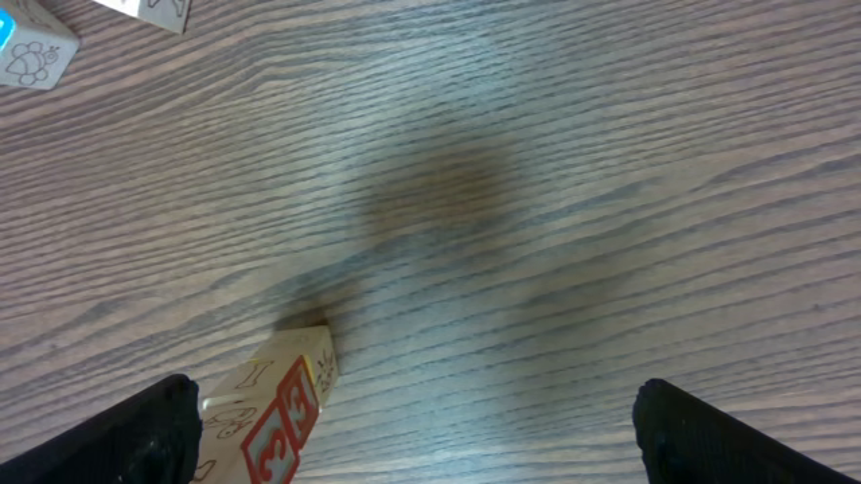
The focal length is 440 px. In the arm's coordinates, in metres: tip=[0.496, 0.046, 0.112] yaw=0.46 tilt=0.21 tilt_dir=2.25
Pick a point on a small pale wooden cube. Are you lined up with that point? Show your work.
Small pale wooden cube: pixel (41, 45)
Where the gripper would land: (438, 258)
Error right in the picture ≈ -0.167 m
Error up in the picture ≈ 0.093 m
Picture right, in the arm's axes = (cos(yaw), sin(yaw)) = (cos(0.46), sin(0.46)) = (0.896, 0.444)
Picture up, in the arm's axes = (-sin(yaw), cos(yaw)) = (-0.444, 0.896)
Move = error right · picture right + error up · picture up = -0.167 · (0.896, 0.444) + 0.093 · (-0.444, 0.896) = (-0.191, 0.009) m
Goal = tip + move = (0.496, 0.046) + (-0.191, 0.009) = (0.305, 0.055) m
Length of the move = √((-0.191)² + 0.009²) = 0.191 m
Lined up (within 0.02 m)? 0.191 ≥ 0.02, so no
